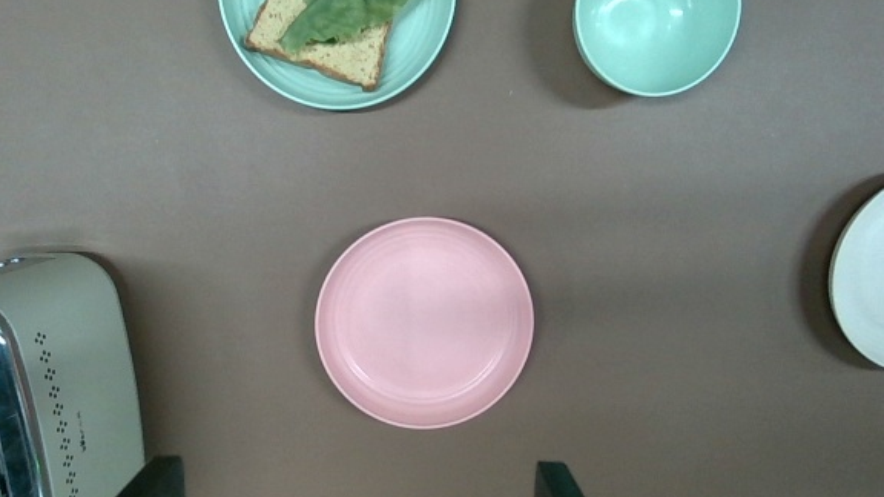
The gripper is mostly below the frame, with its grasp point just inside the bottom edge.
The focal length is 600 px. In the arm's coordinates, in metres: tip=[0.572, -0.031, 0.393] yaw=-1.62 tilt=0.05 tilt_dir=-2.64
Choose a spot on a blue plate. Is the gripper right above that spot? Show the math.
Blue plate: at (421, 28)
Going straight down, the gripper lands at: (376, 282)
Gap right in the picture ≈ 0.044 m
Gap up in the picture ≈ 0.221 m
Picture right, in the arm's axes = (cos(yaw), sin(yaw)) = (cos(-1.62), sin(-1.62)) = (-0.049, -0.999)
Picture up, in the arm's axes = (-sin(yaw), cos(yaw)) = (0.999, -0.049)
Move = gap right · picture right + gap up · picture up = 0.044 · (-0.049, -0.999) + 0.221 · (0.999, -0.049) = (0.219, -0.055) m
Goal = tip + move = (0.572, -0.031) + (0.219, -0.055) = (0.791, -0.086) m
Length of the move = √(0.219² + (-0.055)²) = 0.226 m
Lined up (within 0.02 m)? 0.226 ≥ 0.02, so no
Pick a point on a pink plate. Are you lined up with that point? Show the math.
Pink plate: at (425, 304)
Going straight down, the gripper lands at: (376, 282)
Gap right in the picture ≈ 0.045 m
Gap up in the picture ≈ -0.023 m
Picture right, in the arm's axes = (cos(yaw), sin(yaw)) = (cos(-1.62), sin(-1.62)) = (-0.049, -0.999)
Picture up, in the arm's axes = (-sin(yaw), cos(yaw)) = (0.999, -0.049)
Move = gap right · picture right + gap up · picture up = 0.045 · (-0.049, -0.999) + (-0.023) · (0.999, -0.049) = (-0.025, -0.044) m
Goal = tip + move = (0.572, -0.031) + (-0.025, -0.044) = (0.547, -0.075) m
Length of the move = √((-0.025)² + (-0.044)²) = 0.051 m
Lined up (within 0.02 m)? 0.051 ≥ 0.02, so no
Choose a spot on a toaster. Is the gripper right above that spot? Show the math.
Toaster: at (22, 437)
Going straight down, the gripper lands at: (376, 282)
Gap right in the picture ≈ -0.233 m
Gap up in the picture ≈ -0.073 m
Picture right, in the arm's axes = (cos(yaw), sin(yaw)) = (cos(-1.62), sin(-1.62)) = (-0.049, -0.999)
Picture up, in the arm's axes = (-sin(yaw), cos(yaw)) = (0.999, -0.049)
Move = gap right · picture right + gap up · picture up = -0.233 · (-0.049, -0.999) + (-0.073) · (0.999, -0.049) = (-0.062, 0.236) m
Goal = tip + move = (0.572, -0.031) + (-0.062, 0.236) = (0.510, 0.205) m
Length of the move = √((-0.062)² + 0.236²) = 0.244 m
Lined up (within 0.02 m)? 0.244 ≥ 0.02, so no
